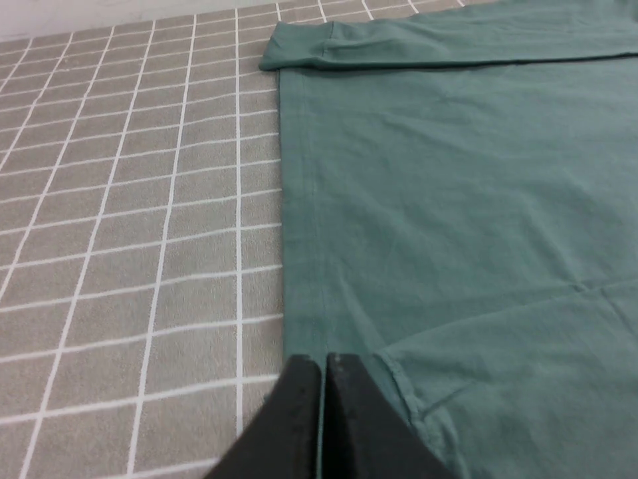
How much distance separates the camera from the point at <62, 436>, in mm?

270

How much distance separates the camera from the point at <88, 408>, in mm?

281

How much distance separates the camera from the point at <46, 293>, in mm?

348

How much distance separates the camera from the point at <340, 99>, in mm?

500

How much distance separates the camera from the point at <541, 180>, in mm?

380

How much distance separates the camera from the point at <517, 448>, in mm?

243

